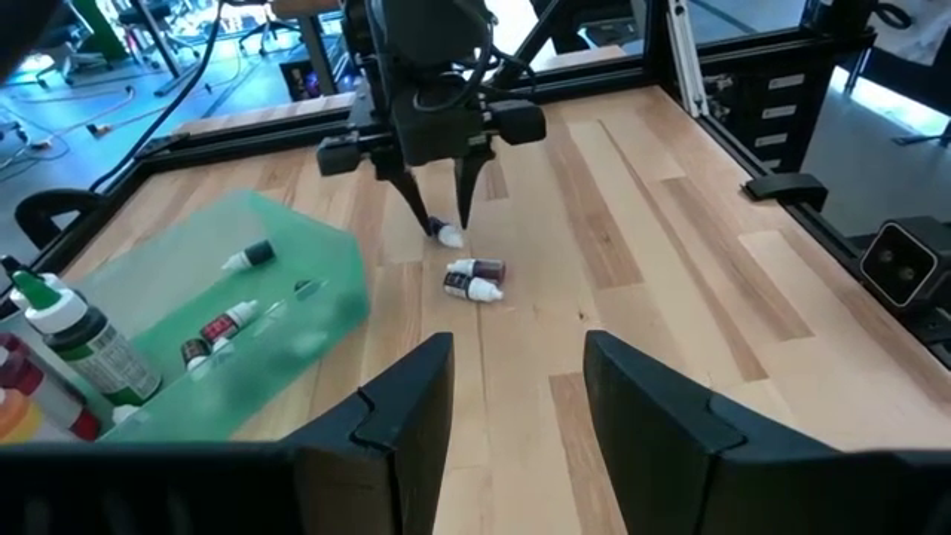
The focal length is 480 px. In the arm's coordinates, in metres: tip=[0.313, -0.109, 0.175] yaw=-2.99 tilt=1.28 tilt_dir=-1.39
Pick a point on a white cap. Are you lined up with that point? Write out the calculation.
White cap: at (61, 317)
Going straight down, the gripper lands: below the picture
Offset right in the picture: about -0.287 m
Offset up in the picture: about 0.148 m
Picture right, in the arm's axes = (cos(yaw), sin(yaw)) = (cos(-2.99), sin(-2.99)) = (-0.989, -0.151)
Picture up, in the arm's axes = (-sin(yaw), cos(yaw)) = (0.151, -0.989)
Move = offset right * picture right + offset up * picture up = -0.287 * (-0.989, -0.151) + 0.148 * (0.151, -0.989) = (0.306, -0.103) m
Goal = tip + move = (0.313, -0.109) + (0.306, -0.103) = (0.619, -0.212) m
Length of the move = sqrt(0.306^2 + (-0.103)^2) = 0.323 m
Lined up (within 0.02 m)? 0.323 >= 0.02, so no
